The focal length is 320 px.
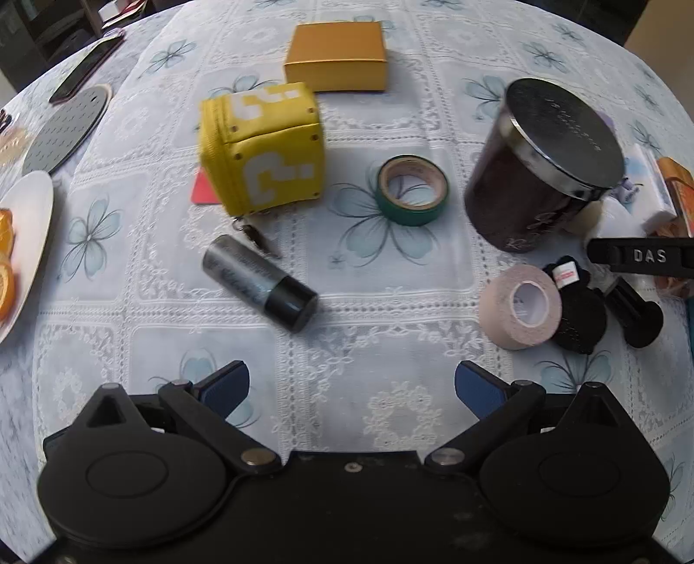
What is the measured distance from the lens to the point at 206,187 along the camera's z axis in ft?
0.72

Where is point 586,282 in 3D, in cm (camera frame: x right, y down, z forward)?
(14.8, -0.2, 16.8)

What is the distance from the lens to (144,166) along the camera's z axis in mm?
229

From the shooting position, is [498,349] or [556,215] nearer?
[556,215]

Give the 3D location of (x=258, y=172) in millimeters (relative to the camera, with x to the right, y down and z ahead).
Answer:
(-52, -62, 164)

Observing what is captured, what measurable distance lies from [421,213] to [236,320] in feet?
0.44

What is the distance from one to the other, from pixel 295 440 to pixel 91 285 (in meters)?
0.20

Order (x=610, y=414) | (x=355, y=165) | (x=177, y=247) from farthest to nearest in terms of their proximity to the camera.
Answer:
(x=355, y=165) > (x=177, y=247) > (x=610, y=414)

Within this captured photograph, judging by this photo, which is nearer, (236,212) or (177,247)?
(236,212)

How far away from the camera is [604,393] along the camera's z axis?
0.249ft

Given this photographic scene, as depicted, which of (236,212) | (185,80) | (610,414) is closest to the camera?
(610,414)

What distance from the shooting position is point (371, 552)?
0.04 meters

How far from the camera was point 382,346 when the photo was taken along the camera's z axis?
18.8cm

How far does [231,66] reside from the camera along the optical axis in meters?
0.27

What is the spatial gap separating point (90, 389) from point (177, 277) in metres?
0.12

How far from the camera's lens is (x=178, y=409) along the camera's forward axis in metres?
0.08

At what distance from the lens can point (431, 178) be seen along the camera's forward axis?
21.6 centimetres

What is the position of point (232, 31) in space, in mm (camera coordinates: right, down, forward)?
(-157, -327, 299)

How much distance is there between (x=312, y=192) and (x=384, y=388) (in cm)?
12.7

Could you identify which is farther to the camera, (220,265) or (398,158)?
(398,158)

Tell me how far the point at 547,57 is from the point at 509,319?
1.318ft

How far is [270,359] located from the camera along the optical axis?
0.18m

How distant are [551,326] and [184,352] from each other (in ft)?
0.74
